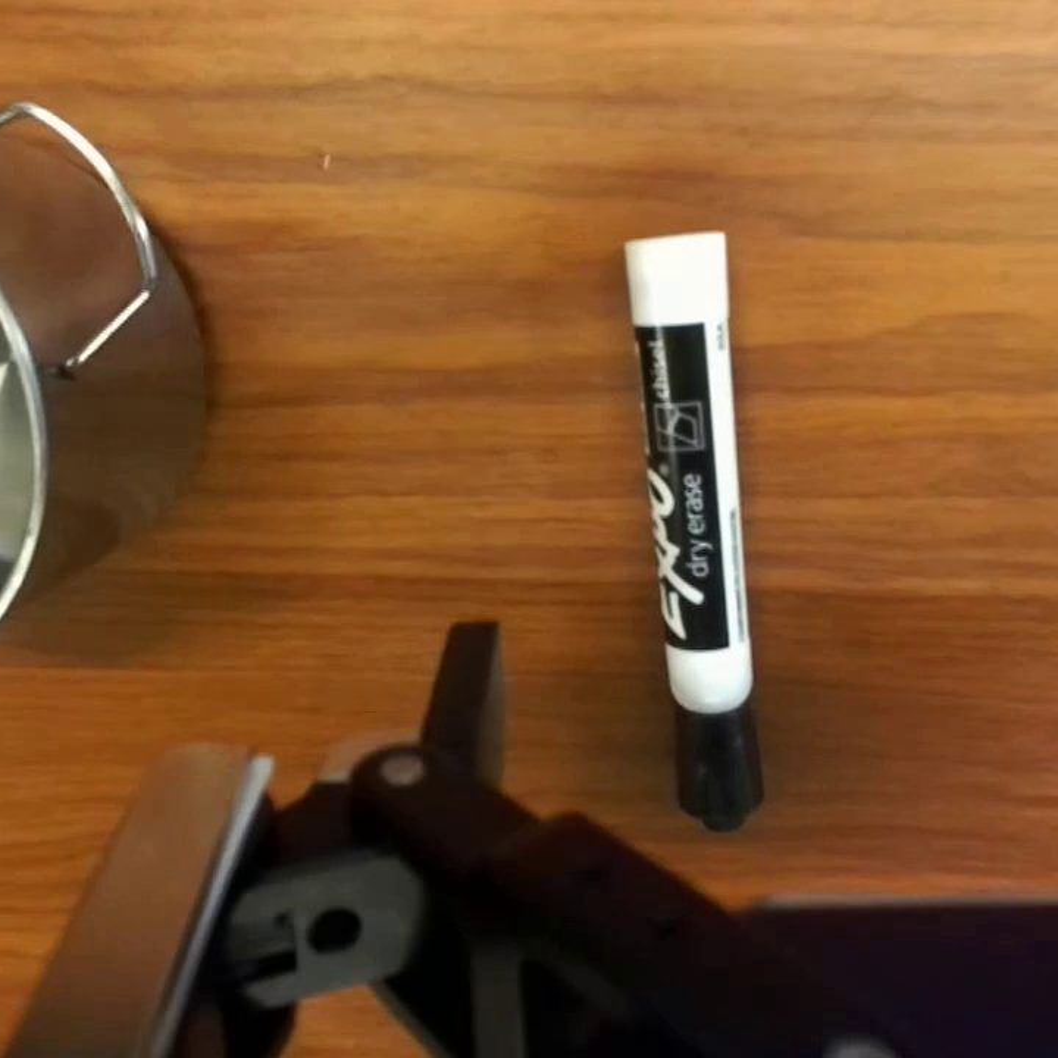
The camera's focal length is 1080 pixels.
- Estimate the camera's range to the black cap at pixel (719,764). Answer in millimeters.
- 240 millimeters from the camera.
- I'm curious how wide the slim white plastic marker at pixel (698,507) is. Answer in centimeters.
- I'd put it at 1.8 centimeters.
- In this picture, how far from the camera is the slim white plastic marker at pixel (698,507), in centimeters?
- The camera is 21.9 centimeters from the slim white plastic marker at pixel (698,507).
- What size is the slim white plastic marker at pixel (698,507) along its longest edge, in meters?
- close to 0.130 meters
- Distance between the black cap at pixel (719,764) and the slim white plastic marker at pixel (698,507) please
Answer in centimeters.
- Around 6.1 centimeters, point to point.
